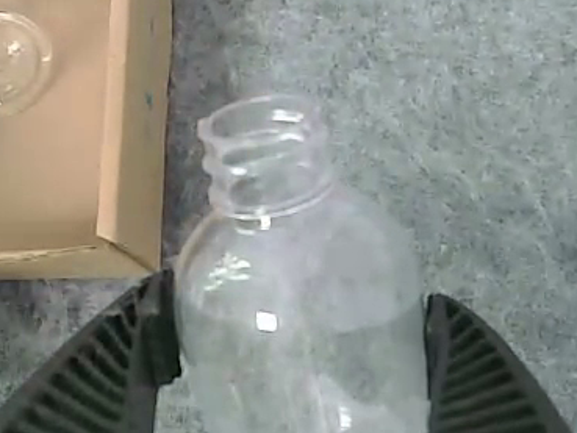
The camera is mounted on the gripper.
### What is the depth value of point x=507, y=285? Give it in m.
0.218 metres

### What is the depth value of point x=21, y=74? Give it in m.
0.251 metres

### What is the depth value of point x=380, y=371? Give it in m.
0.135 metres

### What is the depth value of point x=490, y=388? Give it in m.
0.107 metres

### What is the depth value of point x=473, y=150? Give it in m.
0.230 metres

### What is the depth value of point x=457, y=296? Give it in m.
0.218 metres

### How far off is point x=399, y=203 from whoever took this picture? Give it in m.
0.227 metres

